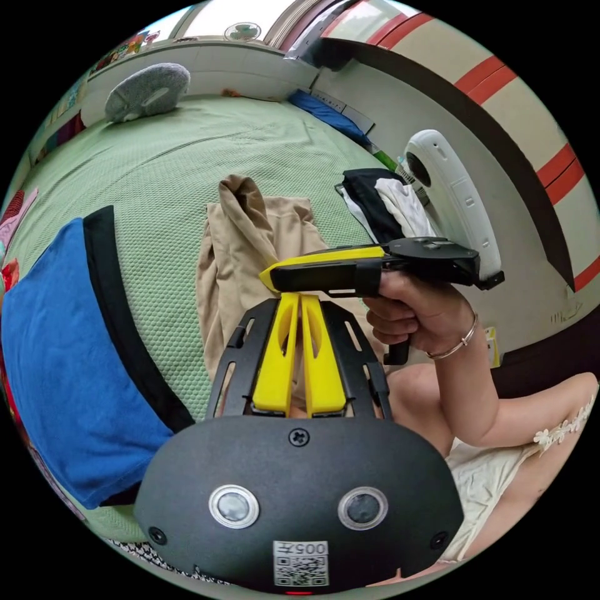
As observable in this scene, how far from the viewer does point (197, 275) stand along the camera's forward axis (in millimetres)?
217

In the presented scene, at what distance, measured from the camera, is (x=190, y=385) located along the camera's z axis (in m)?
0.18

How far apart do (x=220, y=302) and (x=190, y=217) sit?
16.4 centimetres

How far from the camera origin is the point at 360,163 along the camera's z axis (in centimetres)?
63.2

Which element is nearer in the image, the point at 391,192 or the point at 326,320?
the point at 326,320

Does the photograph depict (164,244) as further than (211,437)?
Yes

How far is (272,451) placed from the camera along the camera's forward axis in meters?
0.04

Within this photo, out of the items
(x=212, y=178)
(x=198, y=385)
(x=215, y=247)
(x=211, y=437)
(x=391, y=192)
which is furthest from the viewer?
(x=391, y=192)

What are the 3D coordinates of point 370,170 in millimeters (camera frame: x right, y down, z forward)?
(192, -378, 391)

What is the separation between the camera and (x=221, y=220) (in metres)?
0.26

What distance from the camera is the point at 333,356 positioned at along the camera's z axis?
0.264 ft

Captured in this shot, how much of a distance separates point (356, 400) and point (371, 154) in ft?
4.39

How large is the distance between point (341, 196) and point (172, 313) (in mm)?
475

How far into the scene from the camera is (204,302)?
21.2 centimetres

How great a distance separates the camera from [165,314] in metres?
0.19

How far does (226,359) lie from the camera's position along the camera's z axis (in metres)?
0.07

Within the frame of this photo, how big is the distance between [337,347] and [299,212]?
0.31m

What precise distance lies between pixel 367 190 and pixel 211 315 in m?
0.44

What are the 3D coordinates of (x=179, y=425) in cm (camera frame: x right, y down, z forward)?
(-13.5, 13.2, 13.5)

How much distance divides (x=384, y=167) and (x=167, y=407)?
1.32 m

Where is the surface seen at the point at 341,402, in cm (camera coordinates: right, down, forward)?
(1.6, 3.9, 6.3)

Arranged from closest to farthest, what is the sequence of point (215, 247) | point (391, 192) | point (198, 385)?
1. point (198, 385)
2. point (215, 247)
3. point (391, 192)
